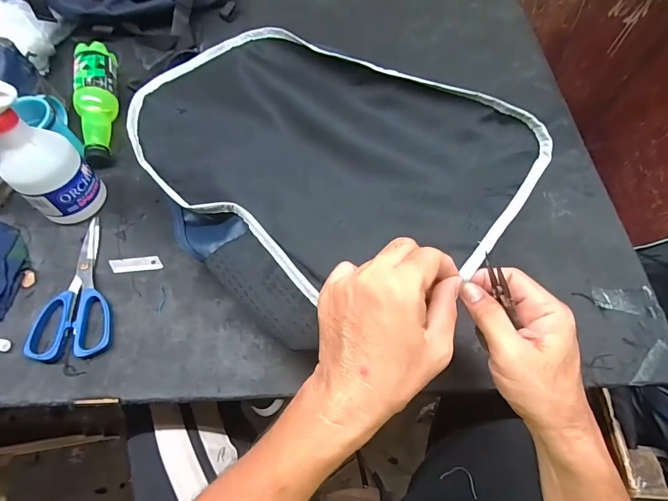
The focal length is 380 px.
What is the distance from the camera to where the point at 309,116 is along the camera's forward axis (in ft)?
1.52

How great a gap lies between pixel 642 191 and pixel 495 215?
4.139ft

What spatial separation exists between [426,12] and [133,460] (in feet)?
2.86

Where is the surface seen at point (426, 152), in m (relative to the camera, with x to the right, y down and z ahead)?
(0.100, -0.105, 0.405)

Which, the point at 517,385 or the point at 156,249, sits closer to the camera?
the point at 517,385

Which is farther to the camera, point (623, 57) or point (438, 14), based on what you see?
point (623, 57)

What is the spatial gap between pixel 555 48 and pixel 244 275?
4.614ft

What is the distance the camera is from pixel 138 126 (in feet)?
1.40

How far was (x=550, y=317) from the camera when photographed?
0.931ft

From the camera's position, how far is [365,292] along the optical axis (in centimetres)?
25.5

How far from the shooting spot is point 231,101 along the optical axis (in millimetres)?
472

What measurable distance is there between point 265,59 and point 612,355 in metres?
0.55

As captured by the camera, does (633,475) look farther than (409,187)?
Yes

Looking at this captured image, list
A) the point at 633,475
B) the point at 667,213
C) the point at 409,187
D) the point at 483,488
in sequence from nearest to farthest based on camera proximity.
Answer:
the point at 409,187 → the point at 483,488 → the point at 633,475 → the point at 667,213

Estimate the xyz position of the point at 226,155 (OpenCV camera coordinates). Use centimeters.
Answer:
(-12.8, -11.3, 44.8)

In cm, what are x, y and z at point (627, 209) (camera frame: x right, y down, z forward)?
(101.5, -14.2, 130.2)

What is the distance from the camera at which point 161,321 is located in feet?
1.40

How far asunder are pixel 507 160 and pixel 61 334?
0.50 metres

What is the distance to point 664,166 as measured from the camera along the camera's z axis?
1166 mm

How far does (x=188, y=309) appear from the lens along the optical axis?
1.429 feet

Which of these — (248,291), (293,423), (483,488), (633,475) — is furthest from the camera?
(633,475)

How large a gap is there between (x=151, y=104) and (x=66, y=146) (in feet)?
0.35

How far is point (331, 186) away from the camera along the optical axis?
426 mm
